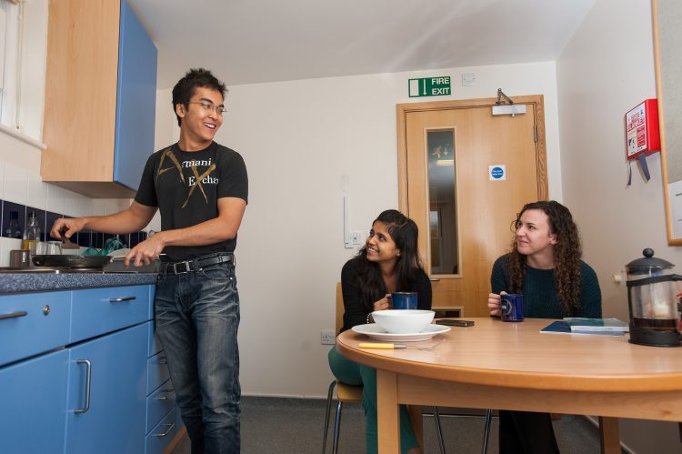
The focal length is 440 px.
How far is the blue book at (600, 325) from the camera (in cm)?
118.7
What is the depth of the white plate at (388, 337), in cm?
103.6
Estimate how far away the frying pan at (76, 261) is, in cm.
165.3
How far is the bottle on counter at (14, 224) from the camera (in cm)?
190.3
